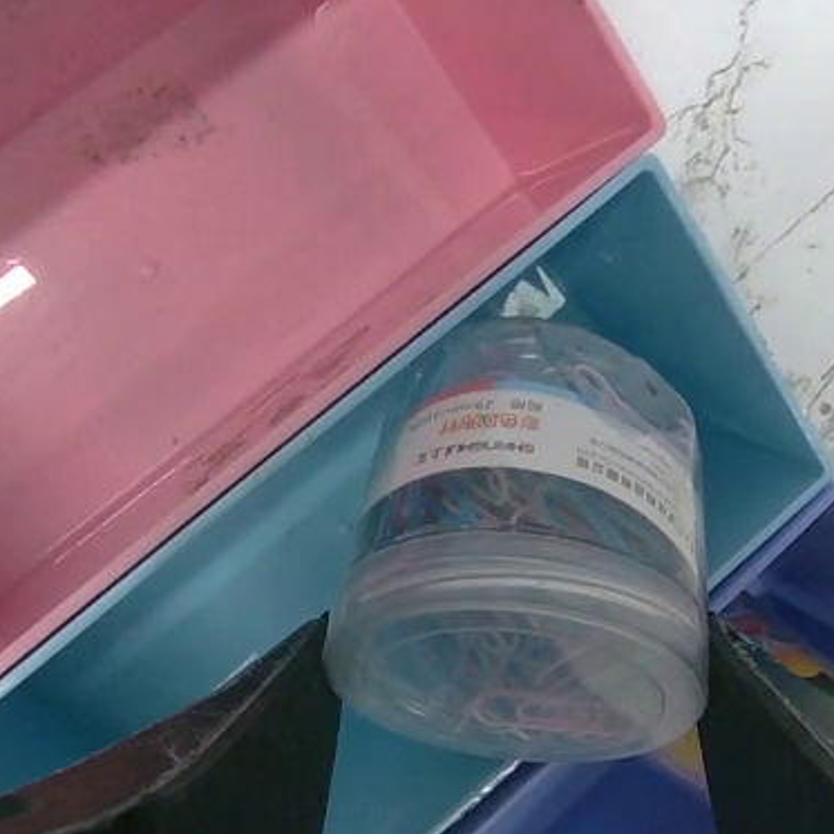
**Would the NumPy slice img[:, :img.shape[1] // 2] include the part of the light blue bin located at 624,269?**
no

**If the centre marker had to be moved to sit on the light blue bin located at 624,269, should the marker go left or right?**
right

